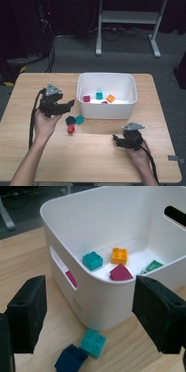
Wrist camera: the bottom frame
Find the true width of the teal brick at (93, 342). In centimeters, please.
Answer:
3.3 centimeters
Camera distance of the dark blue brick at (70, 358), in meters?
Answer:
0.226 meters
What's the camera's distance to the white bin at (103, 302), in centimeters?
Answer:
19.1 centimeters
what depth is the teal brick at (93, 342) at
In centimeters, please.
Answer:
25.2 centimeters
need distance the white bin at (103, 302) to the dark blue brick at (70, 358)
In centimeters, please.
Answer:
9.5 centimeters
